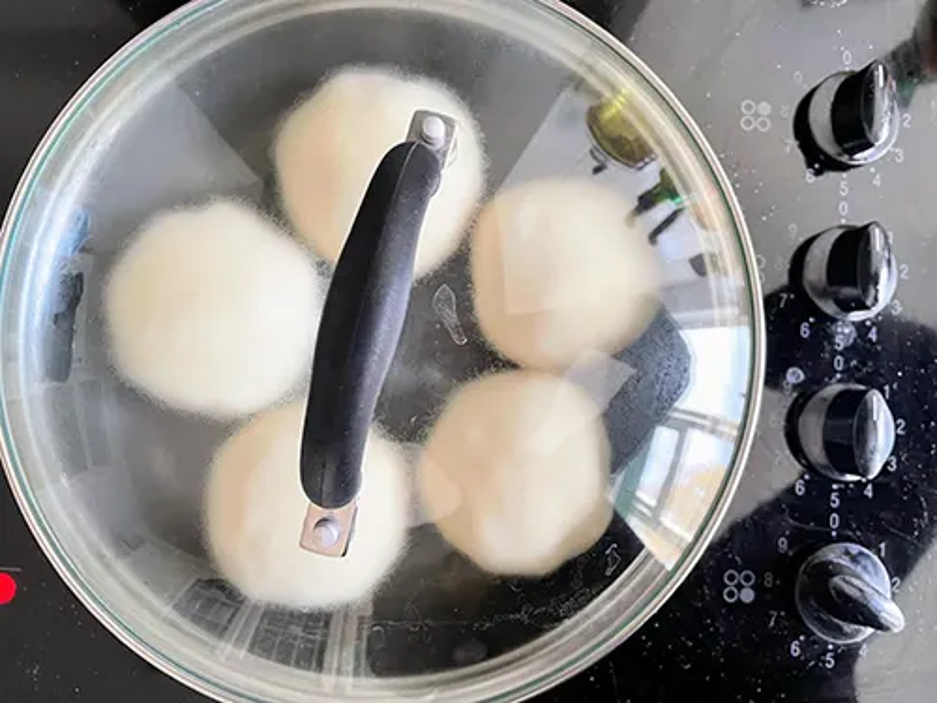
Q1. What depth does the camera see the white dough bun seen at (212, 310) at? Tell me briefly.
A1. 746 mm, roughly.

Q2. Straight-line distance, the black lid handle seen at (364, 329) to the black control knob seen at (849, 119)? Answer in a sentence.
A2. It's about 246 mm.

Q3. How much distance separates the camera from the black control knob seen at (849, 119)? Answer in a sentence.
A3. The black control knob seen at (849, 119) sits about 805 mm away.

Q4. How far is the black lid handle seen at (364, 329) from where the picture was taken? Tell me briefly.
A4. Estimated at 665 mm.

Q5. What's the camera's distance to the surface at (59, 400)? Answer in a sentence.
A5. It's roughly 774 mm from the lens.

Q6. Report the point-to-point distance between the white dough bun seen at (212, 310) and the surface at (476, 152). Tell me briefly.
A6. Somewhere around 117 mm.

